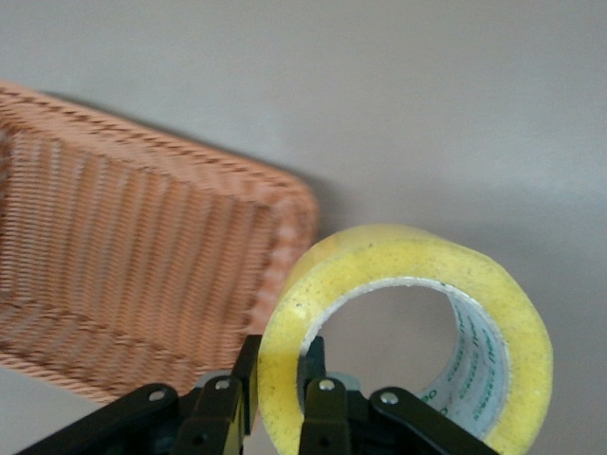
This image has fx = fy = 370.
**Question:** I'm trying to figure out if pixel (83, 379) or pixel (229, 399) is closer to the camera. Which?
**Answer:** pixel (229, 399)

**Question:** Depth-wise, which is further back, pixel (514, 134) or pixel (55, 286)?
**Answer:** pixel (55, 286)

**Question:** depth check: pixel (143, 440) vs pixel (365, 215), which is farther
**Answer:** pixel (365, 215)

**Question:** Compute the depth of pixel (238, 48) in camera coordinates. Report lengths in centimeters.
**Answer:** 32.3 cm

